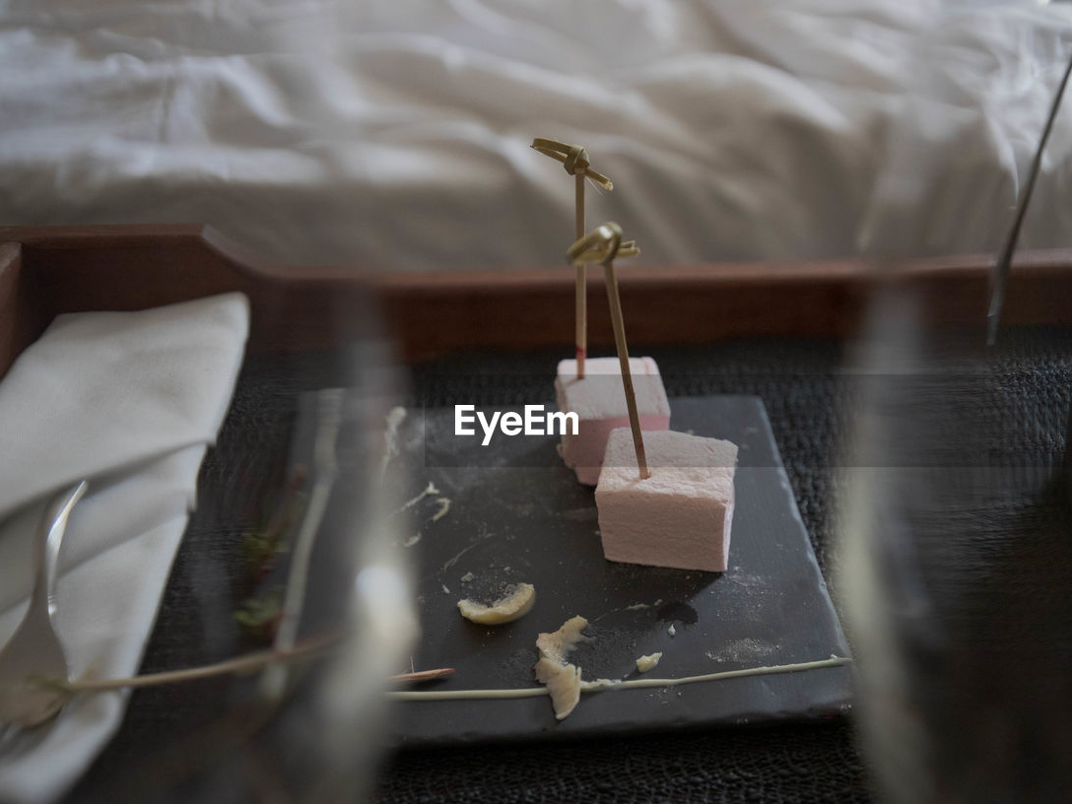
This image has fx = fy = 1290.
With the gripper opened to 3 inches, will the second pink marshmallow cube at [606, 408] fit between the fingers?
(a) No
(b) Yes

b

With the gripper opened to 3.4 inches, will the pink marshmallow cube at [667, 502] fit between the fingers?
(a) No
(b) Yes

b

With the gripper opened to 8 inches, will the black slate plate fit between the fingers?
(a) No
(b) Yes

b

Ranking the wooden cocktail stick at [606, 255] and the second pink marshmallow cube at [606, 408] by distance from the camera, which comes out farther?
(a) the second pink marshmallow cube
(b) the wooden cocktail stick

a

